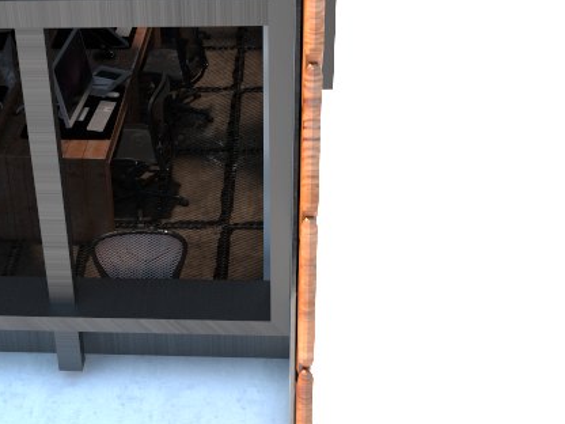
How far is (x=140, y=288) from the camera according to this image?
9.51 ft

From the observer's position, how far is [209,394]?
2.95m

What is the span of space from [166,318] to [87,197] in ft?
19.8

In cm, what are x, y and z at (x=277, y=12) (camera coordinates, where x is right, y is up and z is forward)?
(-1, 39, 237)

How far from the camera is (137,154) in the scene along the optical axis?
9.10 meters

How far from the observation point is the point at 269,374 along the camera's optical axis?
3016mm

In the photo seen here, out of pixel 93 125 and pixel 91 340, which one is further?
pixel 93 125

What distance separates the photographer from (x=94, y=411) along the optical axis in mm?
2893

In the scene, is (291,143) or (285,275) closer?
(291,143)

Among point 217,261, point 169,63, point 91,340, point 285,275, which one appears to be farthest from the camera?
point 169,63

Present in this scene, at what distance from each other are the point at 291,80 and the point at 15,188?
6545mm

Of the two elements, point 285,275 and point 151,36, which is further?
point 151,36

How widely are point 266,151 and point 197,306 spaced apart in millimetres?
440

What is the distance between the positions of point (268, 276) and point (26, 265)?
5758 mm

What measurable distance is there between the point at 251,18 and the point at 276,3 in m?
0.07

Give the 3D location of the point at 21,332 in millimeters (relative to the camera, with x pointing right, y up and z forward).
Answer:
(-668, -308, 3031)

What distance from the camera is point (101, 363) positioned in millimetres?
3039

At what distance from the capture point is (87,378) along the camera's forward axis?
299 cm

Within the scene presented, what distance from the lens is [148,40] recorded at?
10.8 m

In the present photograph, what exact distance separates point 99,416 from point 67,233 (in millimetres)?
470

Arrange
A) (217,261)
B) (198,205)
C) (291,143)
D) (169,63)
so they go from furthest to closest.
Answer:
(169,63) → (198,205) → (217,261) → (291,143)

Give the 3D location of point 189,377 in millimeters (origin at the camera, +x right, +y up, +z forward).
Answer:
(-232, -413, 3002)

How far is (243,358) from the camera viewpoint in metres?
3.07
